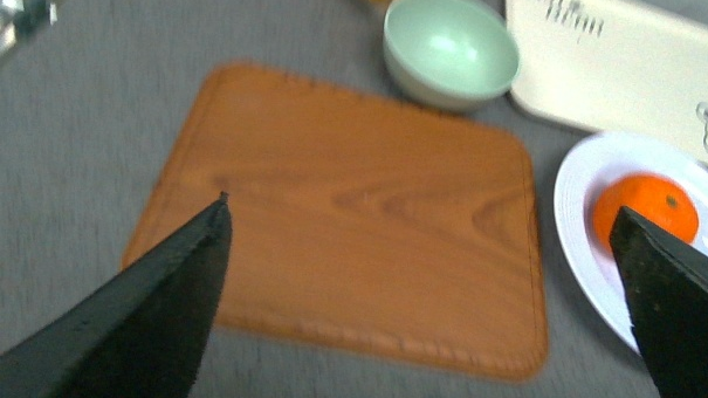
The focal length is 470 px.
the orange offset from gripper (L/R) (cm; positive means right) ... 21.4
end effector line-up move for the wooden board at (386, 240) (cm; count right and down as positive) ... (0.0, 17.7)
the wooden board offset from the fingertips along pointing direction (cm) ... 18.4
